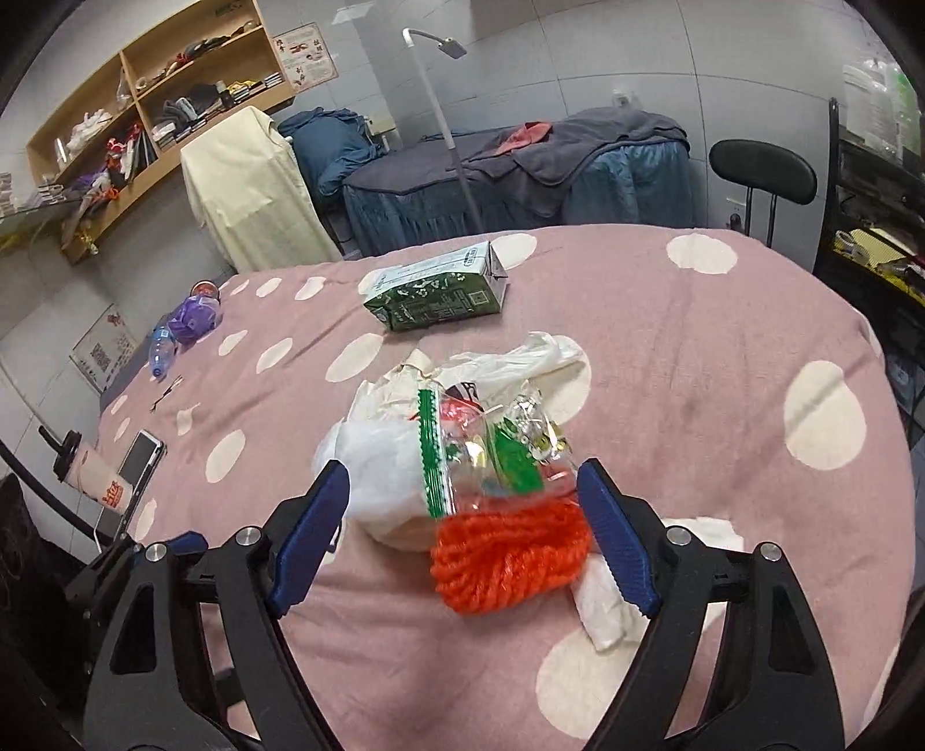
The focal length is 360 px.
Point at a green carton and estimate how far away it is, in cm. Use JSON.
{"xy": [463, 282], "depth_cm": 26.9}
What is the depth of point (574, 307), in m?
0.260
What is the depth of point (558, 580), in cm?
14.0
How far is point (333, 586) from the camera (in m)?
0.164
